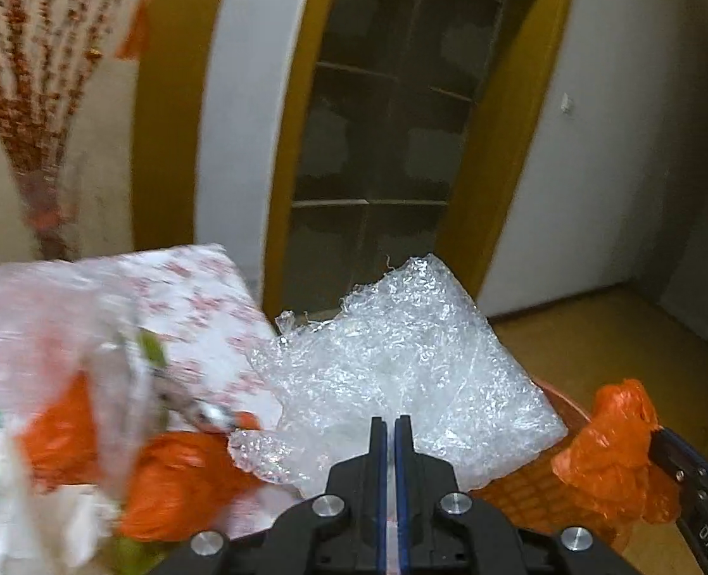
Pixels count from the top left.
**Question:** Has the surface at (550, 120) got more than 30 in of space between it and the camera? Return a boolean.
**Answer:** true

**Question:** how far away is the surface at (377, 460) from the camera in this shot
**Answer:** 9.6 cm

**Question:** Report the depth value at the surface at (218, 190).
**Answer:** 91.2 cm

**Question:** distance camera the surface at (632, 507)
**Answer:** 14.7 cm

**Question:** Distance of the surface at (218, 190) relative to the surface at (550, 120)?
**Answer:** 136.5 cm

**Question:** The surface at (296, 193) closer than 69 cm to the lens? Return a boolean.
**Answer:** false

